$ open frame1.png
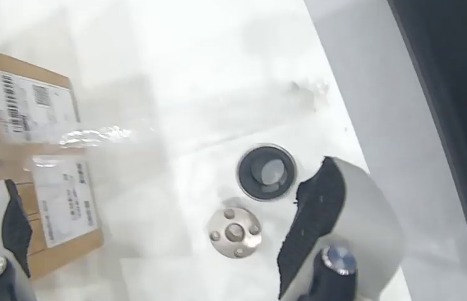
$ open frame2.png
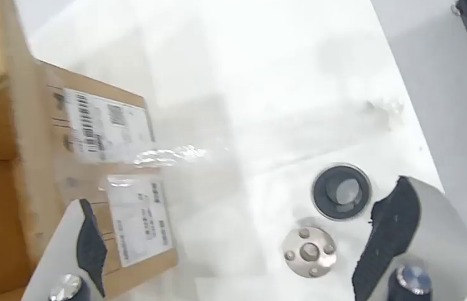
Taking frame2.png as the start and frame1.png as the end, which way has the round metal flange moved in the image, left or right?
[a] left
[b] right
a
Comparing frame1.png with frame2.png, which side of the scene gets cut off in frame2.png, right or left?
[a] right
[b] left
a
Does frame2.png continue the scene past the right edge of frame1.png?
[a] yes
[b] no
b
